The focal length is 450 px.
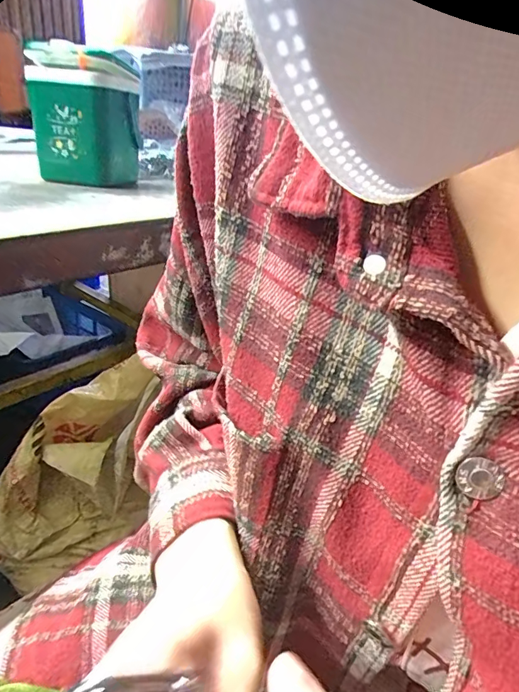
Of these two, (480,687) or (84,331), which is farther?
(84,331)

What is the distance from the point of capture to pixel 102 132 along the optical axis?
1.913 feet

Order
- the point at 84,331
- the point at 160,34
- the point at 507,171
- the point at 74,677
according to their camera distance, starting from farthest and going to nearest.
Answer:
the point at 84,331
the point at 160,34
the point at 74,677
the point at 507,171

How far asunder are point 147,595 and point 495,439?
1.003 feet

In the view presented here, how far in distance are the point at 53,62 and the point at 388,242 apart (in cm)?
54.5

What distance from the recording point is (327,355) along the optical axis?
0.699 feet

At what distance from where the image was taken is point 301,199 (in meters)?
0.190

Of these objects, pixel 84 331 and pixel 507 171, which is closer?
pixel 507 171

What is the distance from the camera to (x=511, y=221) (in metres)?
0.167

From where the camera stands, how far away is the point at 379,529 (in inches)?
8.21

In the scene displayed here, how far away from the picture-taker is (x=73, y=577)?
1.238ft

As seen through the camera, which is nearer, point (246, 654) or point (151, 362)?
point (246, 654)

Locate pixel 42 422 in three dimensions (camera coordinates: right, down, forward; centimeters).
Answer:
(-45.5, 16.0, 93.9)

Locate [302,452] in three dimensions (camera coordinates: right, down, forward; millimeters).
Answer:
(21, 53, 221)

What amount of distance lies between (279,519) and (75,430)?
0.891 m

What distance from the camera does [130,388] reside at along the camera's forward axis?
0.969 metres

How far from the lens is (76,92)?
0.556m

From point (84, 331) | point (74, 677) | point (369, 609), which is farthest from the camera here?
point (84, 331)

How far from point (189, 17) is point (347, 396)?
1.151 meters

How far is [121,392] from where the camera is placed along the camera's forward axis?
0.958m

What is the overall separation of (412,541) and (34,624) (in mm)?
311

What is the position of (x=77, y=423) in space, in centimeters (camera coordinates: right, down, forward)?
(-40.7, 17.4, 100.5)

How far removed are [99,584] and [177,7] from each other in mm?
1181
